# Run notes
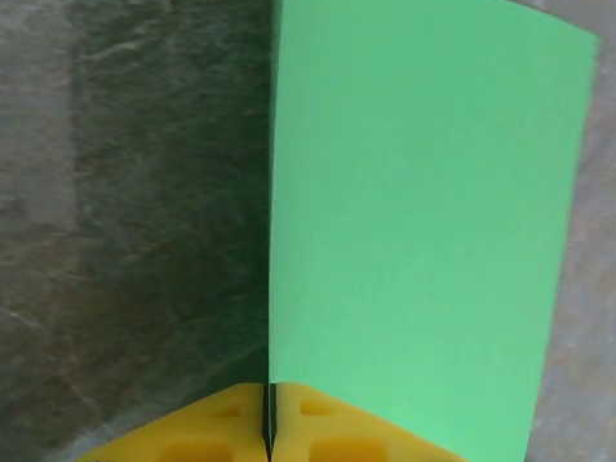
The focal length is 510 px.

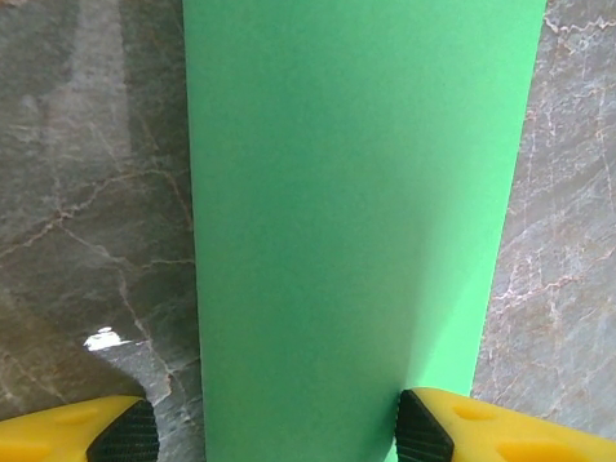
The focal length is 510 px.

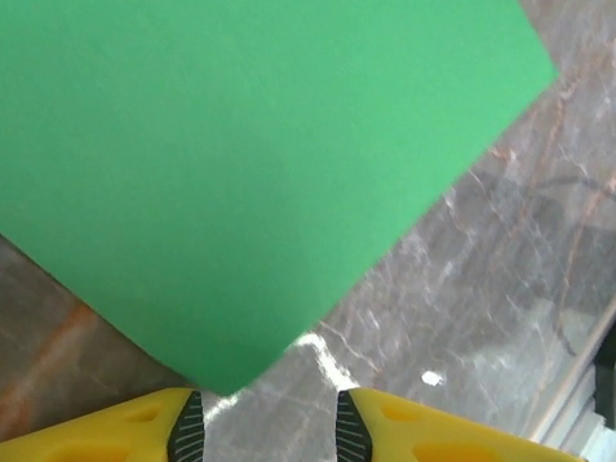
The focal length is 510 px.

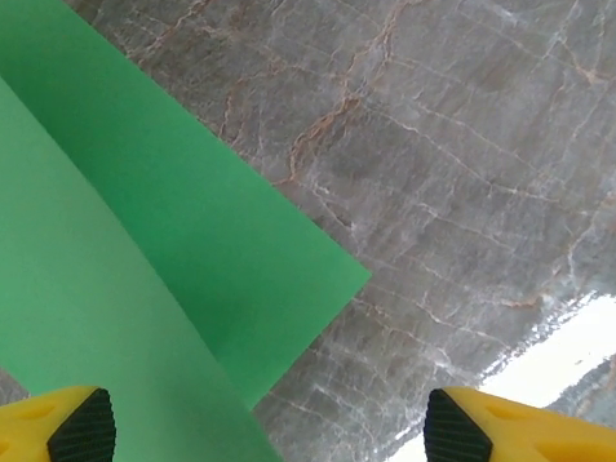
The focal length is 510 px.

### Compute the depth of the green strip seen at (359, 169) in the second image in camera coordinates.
75 mm

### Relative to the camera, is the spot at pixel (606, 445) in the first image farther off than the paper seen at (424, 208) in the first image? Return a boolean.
true

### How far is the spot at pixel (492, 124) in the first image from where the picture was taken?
157 mm

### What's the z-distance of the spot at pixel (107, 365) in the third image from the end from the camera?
82 mm

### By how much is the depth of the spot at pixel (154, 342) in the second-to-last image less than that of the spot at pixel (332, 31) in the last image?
69 mm

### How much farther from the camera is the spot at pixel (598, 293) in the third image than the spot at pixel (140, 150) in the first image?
183 mm

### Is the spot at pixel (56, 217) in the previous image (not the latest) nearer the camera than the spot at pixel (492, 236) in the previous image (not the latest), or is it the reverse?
the spot at pixel (56, 217) in the previous image (not the latest)

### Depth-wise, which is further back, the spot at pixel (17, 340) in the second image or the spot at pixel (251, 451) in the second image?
the spot at pixel (251, 451) in the second image

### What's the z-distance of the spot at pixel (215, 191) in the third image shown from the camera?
88 mm

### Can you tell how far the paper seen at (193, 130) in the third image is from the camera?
82 mm

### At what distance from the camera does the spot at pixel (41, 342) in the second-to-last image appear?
73 mm

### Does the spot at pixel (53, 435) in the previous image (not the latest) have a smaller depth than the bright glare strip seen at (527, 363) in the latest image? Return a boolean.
true

